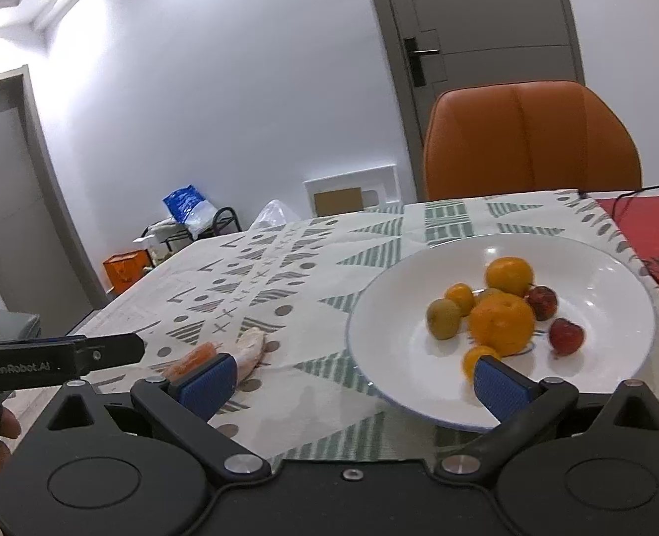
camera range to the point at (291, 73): 160.7cm
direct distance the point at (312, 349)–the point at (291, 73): 166.1cm
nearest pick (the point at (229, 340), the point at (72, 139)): The point at (229, 340)
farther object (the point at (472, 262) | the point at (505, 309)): The point at (472, 262)
